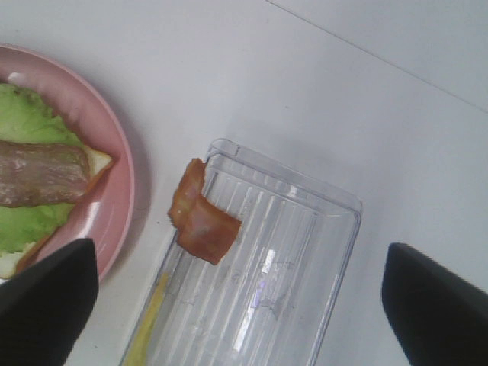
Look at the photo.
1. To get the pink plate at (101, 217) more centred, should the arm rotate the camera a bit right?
no
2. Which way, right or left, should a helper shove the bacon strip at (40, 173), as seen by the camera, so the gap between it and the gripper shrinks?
right
